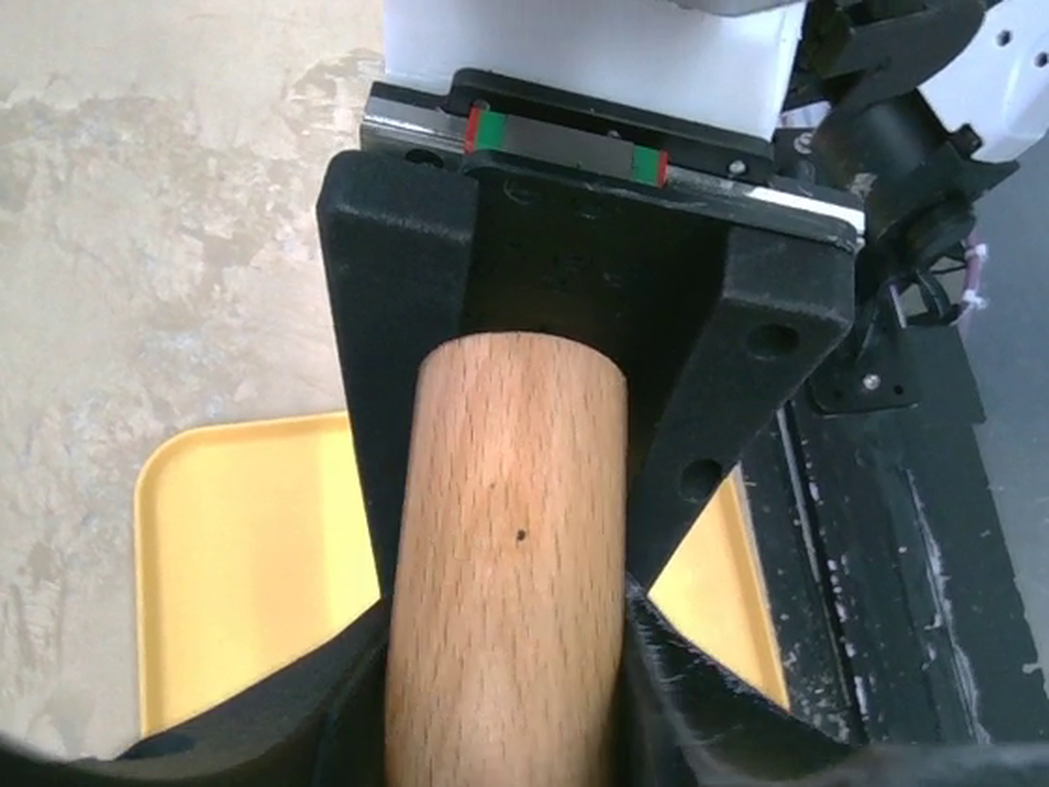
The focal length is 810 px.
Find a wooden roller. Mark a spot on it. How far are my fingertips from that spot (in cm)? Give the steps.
Where the fingertips would meet: at (516, 584), depth ≈ 14.8 cm
Wooden roller: at (511, 539), depth ≈ 9.6 cm
Ahead = object depth - fingertip depth = 9.6 - 14.8 = -5.2 cm
Right of the fingertips ≈ 0.2 cm
Down from the fingertips ≈ -1.4 cm
Total distance = sqrt(ahead^2 + right^2 + down^2) = sqrt((-5.2)^2 + 0.2^2 + (-1.4)^2) = 5.4 cm
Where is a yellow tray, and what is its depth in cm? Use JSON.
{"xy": [253, 546], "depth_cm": 40.4}
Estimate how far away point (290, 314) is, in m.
0.446
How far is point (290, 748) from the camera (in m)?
0.074
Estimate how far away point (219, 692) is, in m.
0.380
